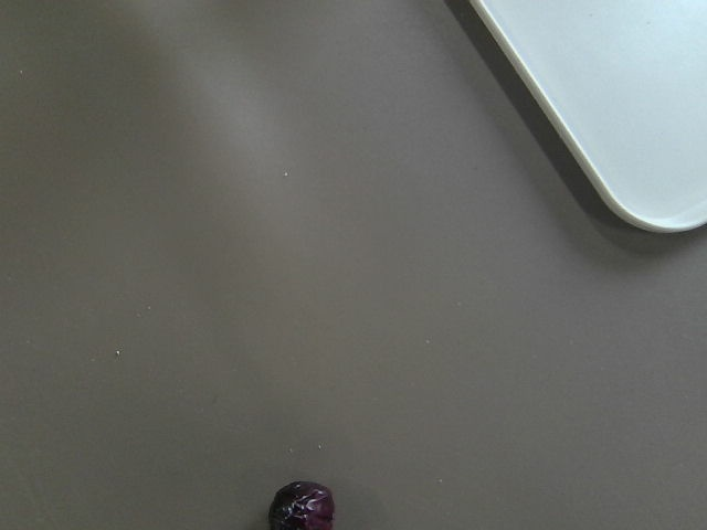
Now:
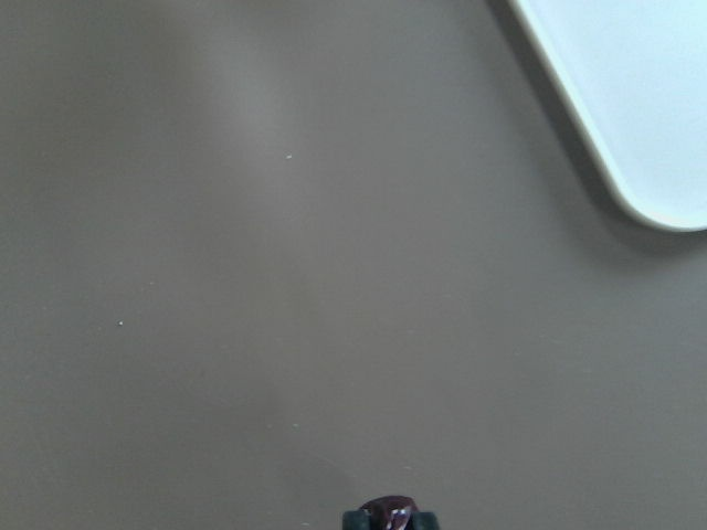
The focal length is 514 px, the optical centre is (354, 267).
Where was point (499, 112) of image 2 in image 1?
[492, 124]
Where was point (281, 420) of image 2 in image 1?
[298, 442]
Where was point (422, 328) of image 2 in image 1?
[435, 338]
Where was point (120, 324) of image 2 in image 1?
[117, 353]
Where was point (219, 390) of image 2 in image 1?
[229, 416]
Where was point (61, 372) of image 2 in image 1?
[51, 410]
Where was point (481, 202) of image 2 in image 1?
[481, 211]
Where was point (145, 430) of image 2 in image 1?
[150, 465]
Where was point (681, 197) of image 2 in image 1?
[664, 199]
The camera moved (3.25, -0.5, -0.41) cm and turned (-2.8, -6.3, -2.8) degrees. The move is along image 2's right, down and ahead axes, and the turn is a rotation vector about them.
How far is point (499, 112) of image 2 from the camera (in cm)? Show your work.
Same point in image 1: (492, 124)
Lens distortion: small
Without the rotation = (492, 124) rotated by (2.8, 6.3, 2.8) degrees = (565, 99)
Parallax in x = 565 - 499 = 66 px
Pixels from centre = 565 - 354 = 211 px
Depth = (focal length * move right - pixels from centre * move ahead) / parallax = (514 * 3.25 - 211 * (-0.41)) / 66 = (1670.5 - (-86.51)) / 66 = 1757.01 / 66 = 26.6 cm
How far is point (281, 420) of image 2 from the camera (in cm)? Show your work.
Same point in image 1: (298, 442)
Lens distortion: small
Without the rotation = (298, 442) rotated by (2.8, 6.3, 2.8) degrees = (347, 412)
Parallax in x = 347 - 281 = 66 px
Pixels from centre = 347 - 354 = -7 px
Depth = (focal length * move right - pixels from centre * move ahead) / parallax = (514 * 3.25 - (-7) * (-0.41)) / 66 = (1670.5 - 2.87) / 66 = 1667.63 / 66 = 25.3 cm
